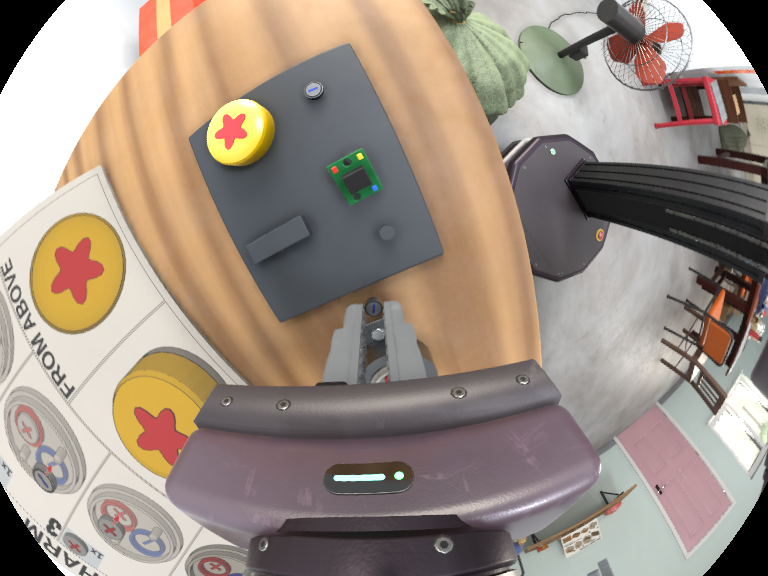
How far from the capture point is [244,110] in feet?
0.362

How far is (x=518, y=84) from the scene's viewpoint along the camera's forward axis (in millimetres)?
536

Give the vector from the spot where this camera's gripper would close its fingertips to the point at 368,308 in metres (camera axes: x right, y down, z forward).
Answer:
(-0.004, -0.005, -0.004)

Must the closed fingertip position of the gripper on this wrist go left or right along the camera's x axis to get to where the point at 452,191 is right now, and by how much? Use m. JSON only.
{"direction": "right", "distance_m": 0.051}

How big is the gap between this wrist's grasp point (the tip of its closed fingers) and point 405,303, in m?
0.032

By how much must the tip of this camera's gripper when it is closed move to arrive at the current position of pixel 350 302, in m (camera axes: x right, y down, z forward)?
(-0.018, -0.008, 0.021)

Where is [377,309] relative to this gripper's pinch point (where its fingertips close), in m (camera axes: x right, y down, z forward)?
(0.002, -0.005, -0.004)

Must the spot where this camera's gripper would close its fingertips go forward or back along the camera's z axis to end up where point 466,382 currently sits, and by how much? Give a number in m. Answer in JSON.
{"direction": "back", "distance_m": 0.093}

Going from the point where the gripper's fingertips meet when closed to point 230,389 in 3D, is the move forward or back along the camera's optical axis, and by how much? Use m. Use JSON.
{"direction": "back", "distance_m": 0.091}

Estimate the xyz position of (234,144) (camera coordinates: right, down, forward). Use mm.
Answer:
(-87, -84, 118)

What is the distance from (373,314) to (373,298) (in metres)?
0.010

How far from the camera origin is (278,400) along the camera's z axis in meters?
0.068

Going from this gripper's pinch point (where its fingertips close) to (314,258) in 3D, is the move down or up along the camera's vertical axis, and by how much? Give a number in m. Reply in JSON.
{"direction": "up", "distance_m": 0.037}

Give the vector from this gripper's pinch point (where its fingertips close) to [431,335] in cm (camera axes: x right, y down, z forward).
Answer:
(4.3, 1.9, 3.4)

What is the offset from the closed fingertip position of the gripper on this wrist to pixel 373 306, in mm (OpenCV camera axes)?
(-1, -7, -5)

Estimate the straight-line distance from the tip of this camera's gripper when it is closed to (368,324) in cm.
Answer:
2.6

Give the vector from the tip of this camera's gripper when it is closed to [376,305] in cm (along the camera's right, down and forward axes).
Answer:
(0.1, -0.7, -0.5)

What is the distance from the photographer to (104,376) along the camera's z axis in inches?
4.16
